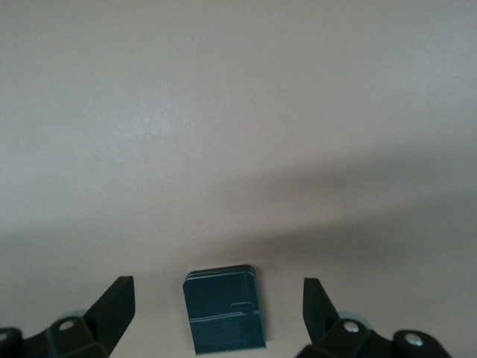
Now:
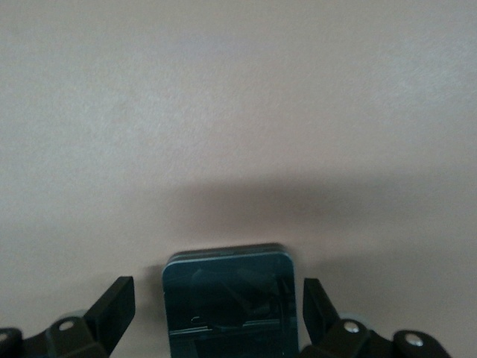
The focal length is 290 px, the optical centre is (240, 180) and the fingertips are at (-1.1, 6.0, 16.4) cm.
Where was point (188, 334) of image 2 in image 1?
[205, 321]
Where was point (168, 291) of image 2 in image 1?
[188, 294]
